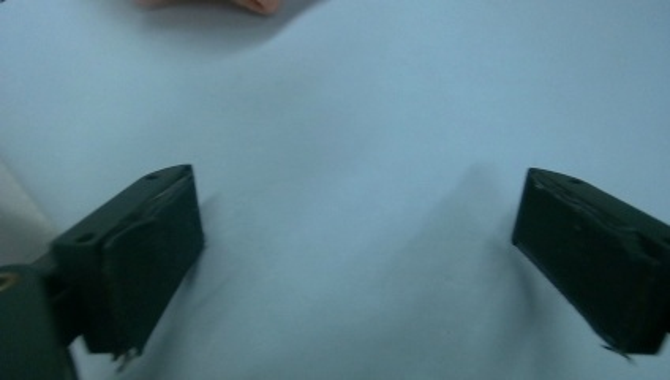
(1) In this picture, how far from the camera is point (161, 65)? (in cm) Roughly is fine. Leave out the unit.
Solution: 13
(2) Tell me: point (530, 201) or point (574, 19), which is nearer the camera?
Solution: point (530, 201)
(3) What's the depth to point (378, 231)? (in cm) Roughly is fine. Leave out the unit.
Solution: 10
(4) how far is point (574, 19) from point (233, 45) in real life
(in cm) Roughly is fine. Leave out the unit.
Solution: 14
